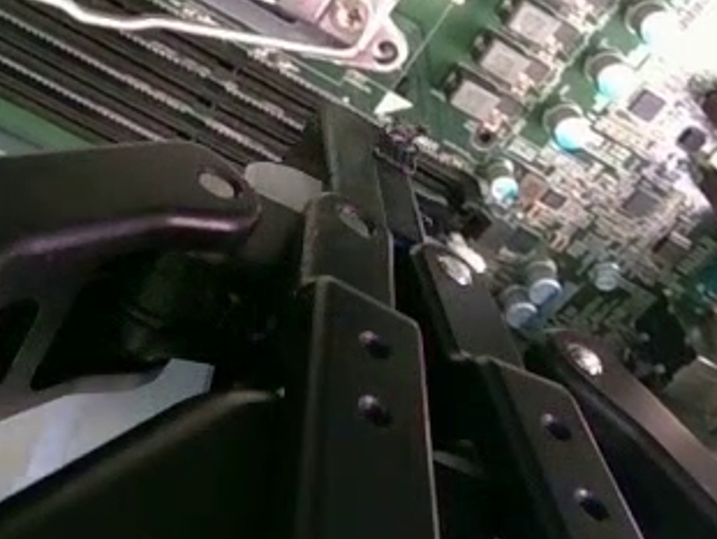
How much distance separates the camera from the spot at pixel 519,373? ~10.3 centimetres
Camera distance of the spot at pixel 186,449? ~7.9 centimetres
How far is the spot at pixel 653,239 from where the picture was taken? ~23.6 centimetres
Is the distance from the camera to the spot at pixel 482,38 greater than the distance to the spot at pixel 58,320? (yes/no) yes
how far between the spot at pixel 519,373 and the spot at pixel 482,38 ~11.7 centimetres
Depth of the spot at pixel 528,424 from the viewer? ~9.4 centimetres
In this picture, how far from the camera is the spot at pixel 49,207? ~9.0 centimetres
